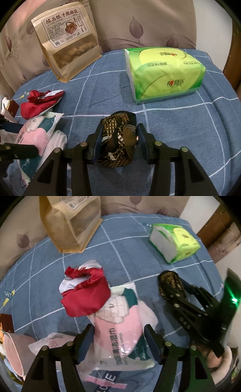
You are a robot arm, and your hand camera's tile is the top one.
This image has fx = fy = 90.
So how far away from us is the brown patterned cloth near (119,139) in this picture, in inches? 3.6 inches, roughly.
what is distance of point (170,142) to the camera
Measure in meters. It's about 0.102 meters away.
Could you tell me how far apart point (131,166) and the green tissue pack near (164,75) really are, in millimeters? Best guess: 124 millimeters.
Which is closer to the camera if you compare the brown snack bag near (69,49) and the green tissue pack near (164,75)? I'd say the green tissue pack.
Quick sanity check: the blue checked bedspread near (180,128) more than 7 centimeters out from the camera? Yes.
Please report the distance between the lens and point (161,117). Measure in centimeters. Maybe 12.7 centimeters.
